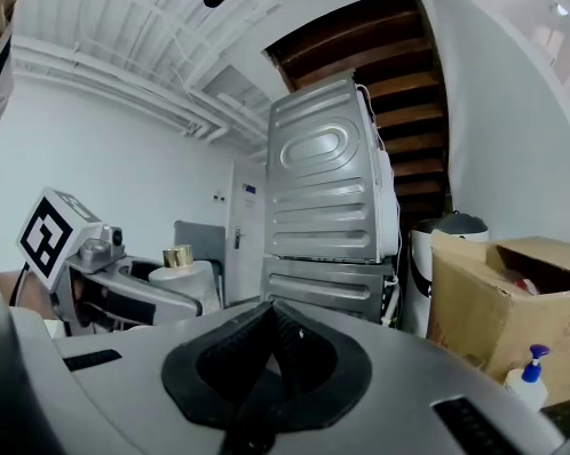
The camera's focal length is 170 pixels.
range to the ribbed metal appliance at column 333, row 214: 60.9 cm
